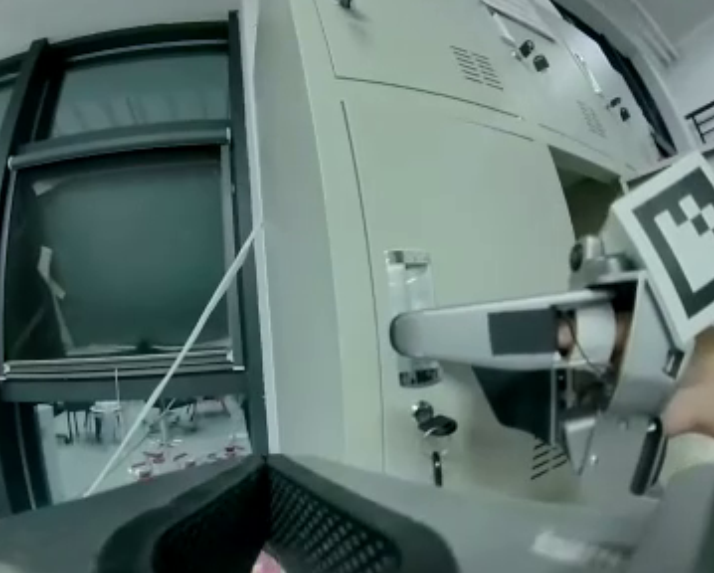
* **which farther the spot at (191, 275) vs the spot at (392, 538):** The spot at (191, 275)
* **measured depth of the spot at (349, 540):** 0.066 m
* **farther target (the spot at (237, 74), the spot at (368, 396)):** The spot at (237, 74)
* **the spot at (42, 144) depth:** 0.648 m
